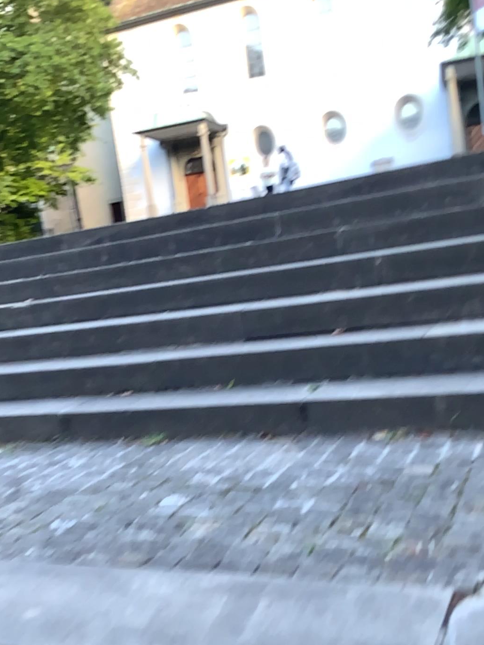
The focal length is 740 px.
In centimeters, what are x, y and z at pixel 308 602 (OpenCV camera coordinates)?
(13, 56, 148)

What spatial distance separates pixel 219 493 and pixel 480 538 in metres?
0.87

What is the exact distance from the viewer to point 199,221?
15.6 ft

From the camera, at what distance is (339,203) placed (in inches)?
176

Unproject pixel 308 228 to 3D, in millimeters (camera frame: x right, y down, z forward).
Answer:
(377, -538, 4313)

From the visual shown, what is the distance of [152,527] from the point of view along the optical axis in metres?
2.04

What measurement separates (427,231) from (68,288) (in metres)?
2.17

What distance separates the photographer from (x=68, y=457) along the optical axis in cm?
309

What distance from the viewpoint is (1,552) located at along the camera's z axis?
198cm

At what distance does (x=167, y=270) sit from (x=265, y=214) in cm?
73

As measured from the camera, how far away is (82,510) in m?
2.29

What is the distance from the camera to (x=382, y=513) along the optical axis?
1.93m

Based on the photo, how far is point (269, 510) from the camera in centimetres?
208

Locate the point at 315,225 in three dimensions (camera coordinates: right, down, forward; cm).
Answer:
(42, -56, 432)

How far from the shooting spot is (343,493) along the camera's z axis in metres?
2.14
